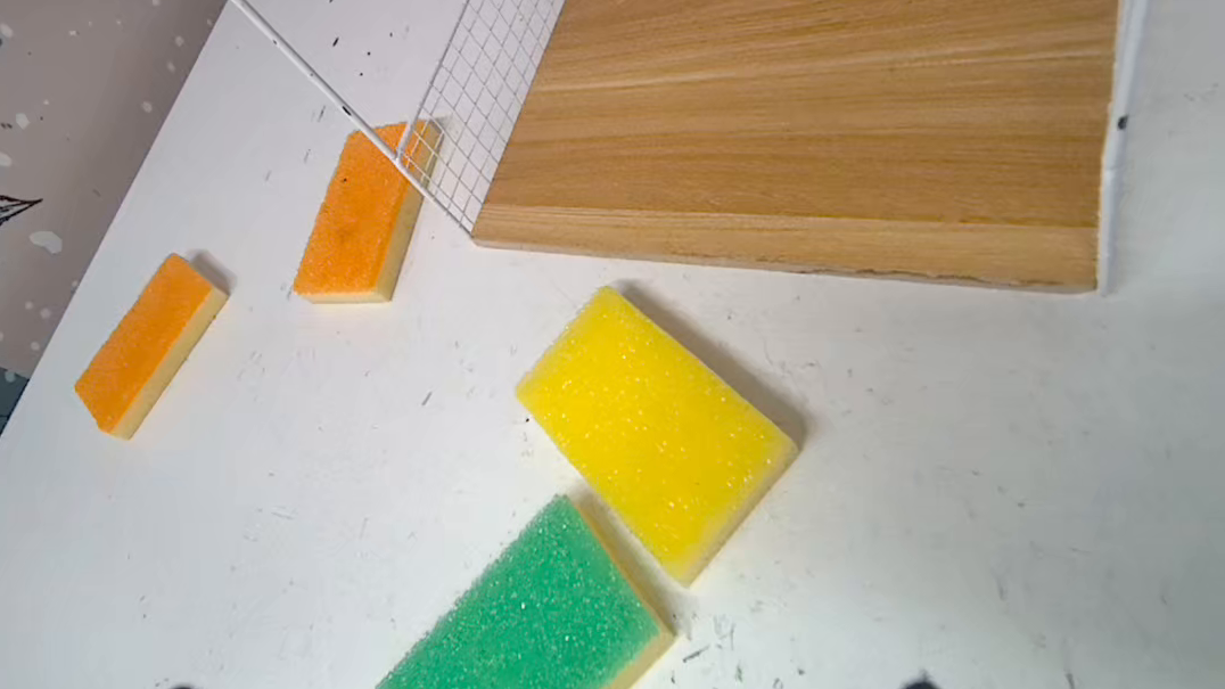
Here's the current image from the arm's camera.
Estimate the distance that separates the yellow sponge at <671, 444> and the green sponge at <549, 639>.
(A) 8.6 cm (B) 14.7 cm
A
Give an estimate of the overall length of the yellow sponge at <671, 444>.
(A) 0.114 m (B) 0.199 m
A
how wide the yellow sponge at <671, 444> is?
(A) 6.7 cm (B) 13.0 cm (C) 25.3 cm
A
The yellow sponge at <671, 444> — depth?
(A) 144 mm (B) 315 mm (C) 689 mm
B
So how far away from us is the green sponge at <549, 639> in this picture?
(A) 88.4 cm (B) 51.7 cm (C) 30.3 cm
C
